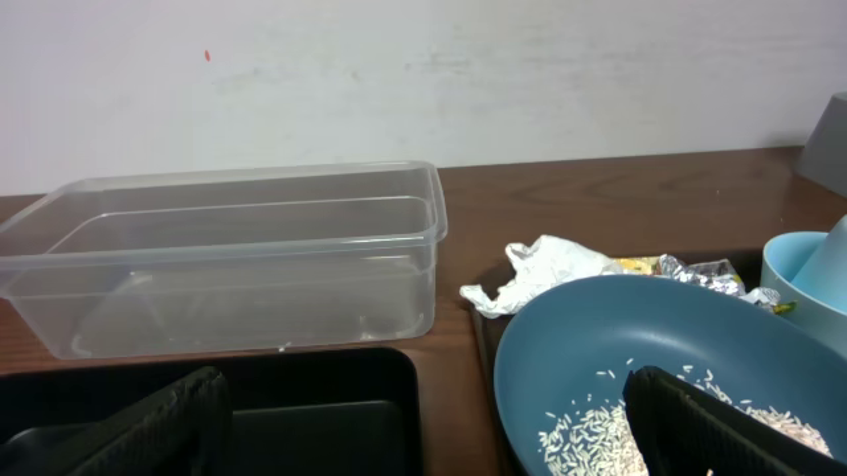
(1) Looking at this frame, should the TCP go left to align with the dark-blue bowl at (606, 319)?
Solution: Nope.
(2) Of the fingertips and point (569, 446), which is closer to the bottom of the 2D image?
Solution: Point (569, 446).
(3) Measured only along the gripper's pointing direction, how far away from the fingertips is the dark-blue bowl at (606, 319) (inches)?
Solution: 7.2 inches.
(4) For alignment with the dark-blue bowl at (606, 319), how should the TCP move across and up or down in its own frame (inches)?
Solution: Right 5.1 inches, down 4.6 inches.
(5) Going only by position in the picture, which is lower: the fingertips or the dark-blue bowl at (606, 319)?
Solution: The fingertips.
